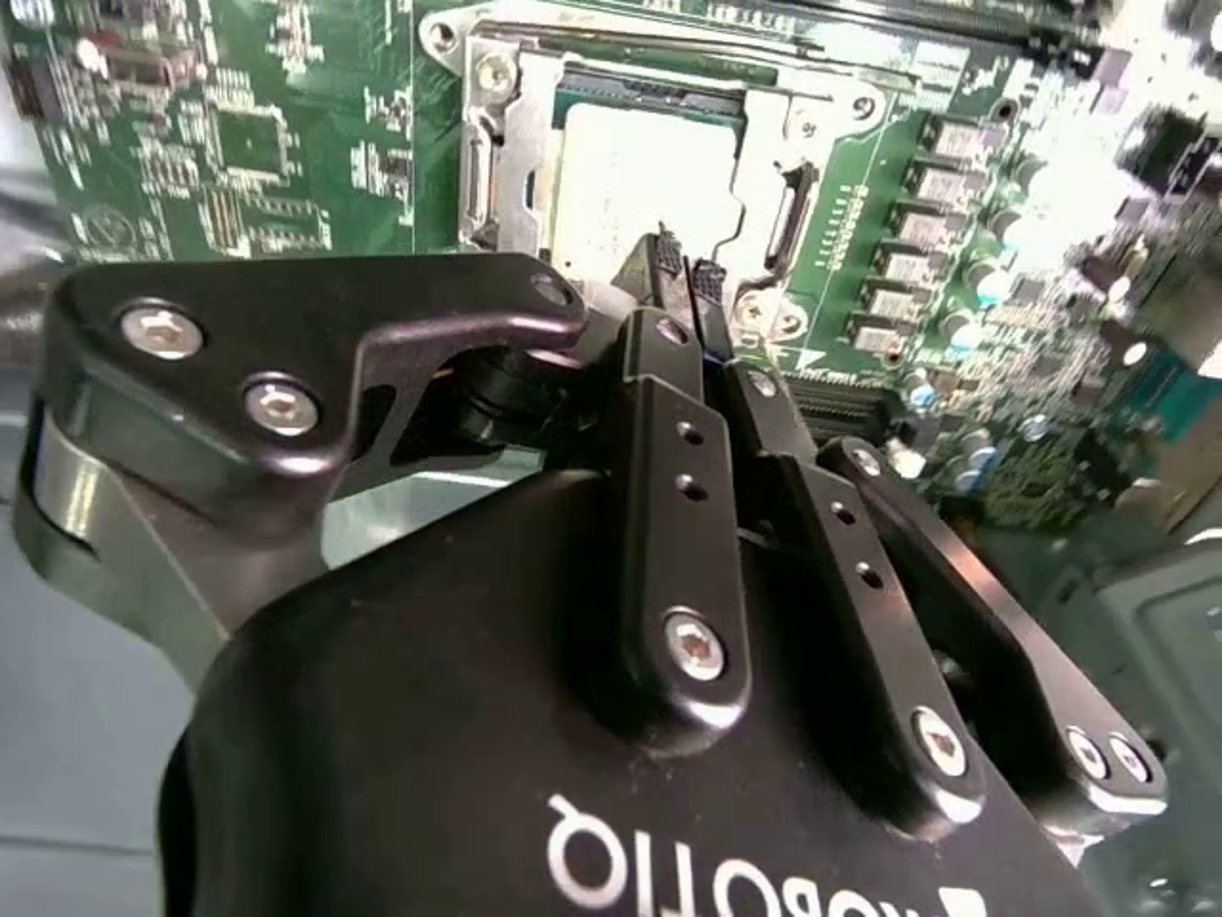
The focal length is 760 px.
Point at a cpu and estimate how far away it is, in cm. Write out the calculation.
Pixel: (640, 161)
Endpoints: (555, 186), (739, 211)
Apparent size = √((739 − 555)² + (211 − 186)²) = 186 px
Real size ≈ 4.3 cm
Distance = focal length × real size / apparent size = 760 × 4.3 / 186 = 17.6 cm
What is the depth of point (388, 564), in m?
0.070
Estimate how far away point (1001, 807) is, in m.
0.082
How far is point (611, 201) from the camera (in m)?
0.176
